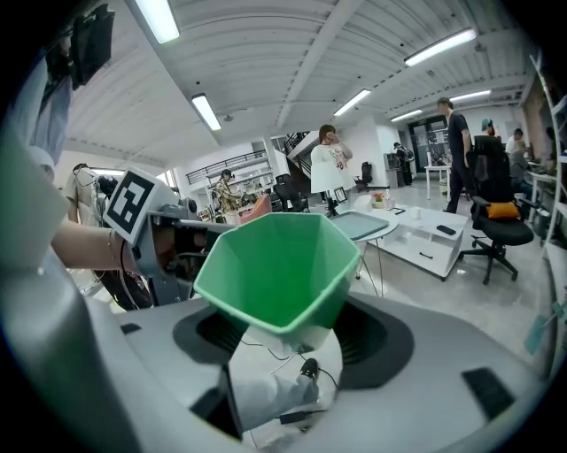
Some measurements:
Using depth, how far is pixel 275,165 from pixel 173,148?
2.98 metres
distance camera pixel 173,148
2.56 metres
Give me the difference in range between pixel 330,114 and pixel 405,235, the first being farther.
2.10 metres
Find out if pixel 378,133 is farther than 2 metres from the camera
Yes or no?
Yes
Need depth of pixel 306,109 from the camera.
2.93 metres
Say how far pixel 330,114 is from pixel 401,195.
3.33 metres
What depth would a depth sensor at the camera report for pixel 401,195?
3.01 metres
Compute the depth of pixel 275,165 in camera coordinates.
4.01 metres
